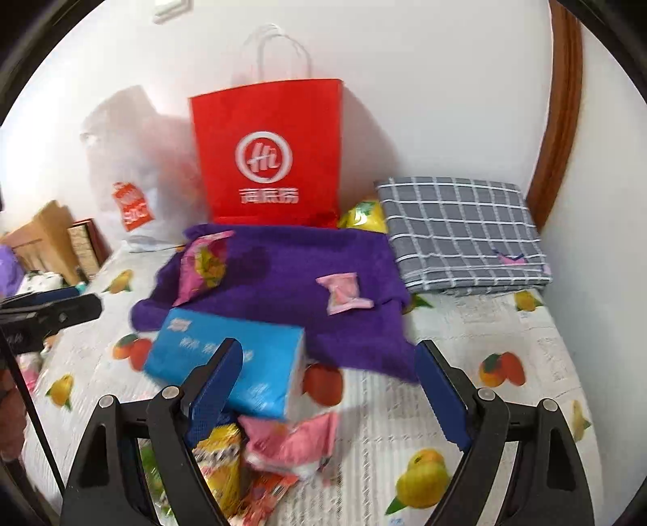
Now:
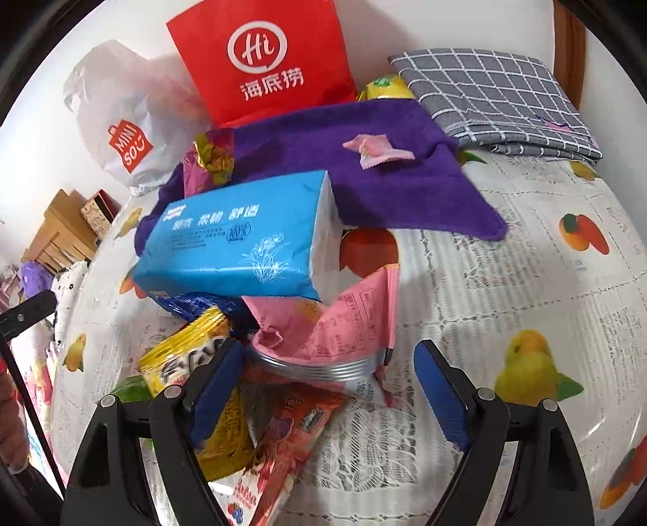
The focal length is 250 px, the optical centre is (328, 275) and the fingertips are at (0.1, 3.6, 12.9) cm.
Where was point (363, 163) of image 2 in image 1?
[331, 308]
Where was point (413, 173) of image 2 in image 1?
[369, 317]
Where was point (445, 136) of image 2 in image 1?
[401, 289]
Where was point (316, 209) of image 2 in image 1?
[291, 368]
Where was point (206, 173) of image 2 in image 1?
[202, 279]
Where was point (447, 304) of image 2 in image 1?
[372, 428]
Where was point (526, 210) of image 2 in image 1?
[454, 355]
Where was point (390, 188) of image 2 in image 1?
[346, 343]
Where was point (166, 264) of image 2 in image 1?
[176, 375]
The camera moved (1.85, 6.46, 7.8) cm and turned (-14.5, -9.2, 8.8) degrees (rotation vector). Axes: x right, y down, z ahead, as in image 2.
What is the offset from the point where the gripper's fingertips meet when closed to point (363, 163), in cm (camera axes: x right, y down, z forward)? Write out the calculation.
Same point in image 1: (331, 308)
Lens distortion: too large to triangulate
Depth ≈ 21.2 cm
Right of the camera ≈ 3.2 cm
Down from the camera ≈ -10.3 cm
Offset = (right, down, depth) - fingertips = (3.2, -10.3, 21.2) - (0.1, 3.6, 12.9) = (3.1, -13.9, 8.3) cm
Between the fingers? no
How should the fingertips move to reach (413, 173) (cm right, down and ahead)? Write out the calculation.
Same point in image 1: (369, 317)
Lens distortion: too large to triangulate
Depth ≈ 21.5 cm
Right of the camera ≈ 8.1 cm
Down from the camera ≈ -9.8 cm
Offset = (right, down, depth) - fingertips = (8.1, -9.8, 21.5) - (0.1, 3.6, 12.9) = (8.0, -13.4, 8.6) cm
Between the fingers? no
